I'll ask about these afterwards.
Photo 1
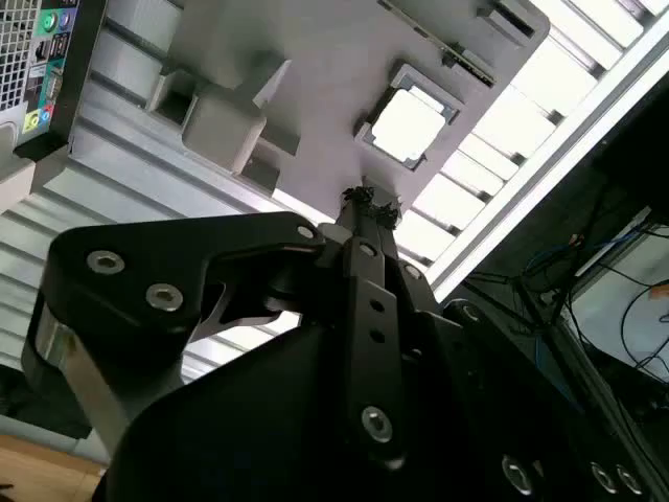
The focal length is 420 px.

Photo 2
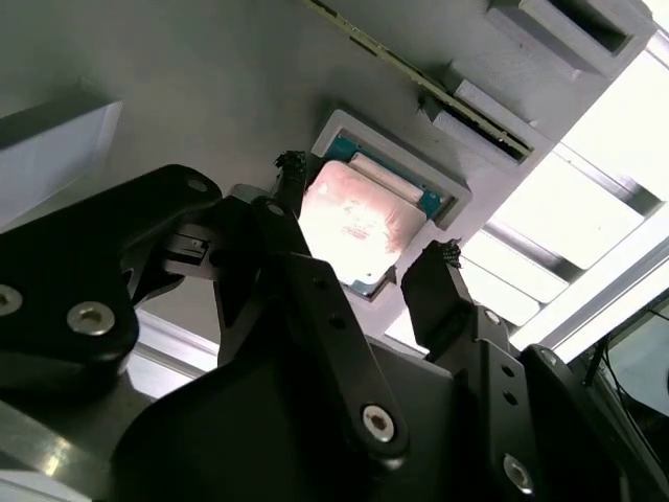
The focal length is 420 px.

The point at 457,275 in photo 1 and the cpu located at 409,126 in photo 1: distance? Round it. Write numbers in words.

sixteen centimetres

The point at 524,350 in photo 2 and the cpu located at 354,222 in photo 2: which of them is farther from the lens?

the cpu located at 354,222 in photo 2

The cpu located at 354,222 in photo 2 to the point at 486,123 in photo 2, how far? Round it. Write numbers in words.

six centimetres

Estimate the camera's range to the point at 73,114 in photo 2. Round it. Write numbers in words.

thirteen centimetres

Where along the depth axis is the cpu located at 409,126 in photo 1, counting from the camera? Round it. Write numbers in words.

thirty centimetres

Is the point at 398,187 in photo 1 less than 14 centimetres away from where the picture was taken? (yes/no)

no

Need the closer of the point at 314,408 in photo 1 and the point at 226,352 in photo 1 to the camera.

the point at 314,408 in photo 1

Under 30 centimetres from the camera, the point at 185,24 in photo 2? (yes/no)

yes

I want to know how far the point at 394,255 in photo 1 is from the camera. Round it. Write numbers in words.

thirteen centimetres

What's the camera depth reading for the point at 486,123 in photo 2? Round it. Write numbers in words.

twelve centimetres

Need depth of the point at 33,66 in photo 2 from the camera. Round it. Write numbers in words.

fifteen centimetres

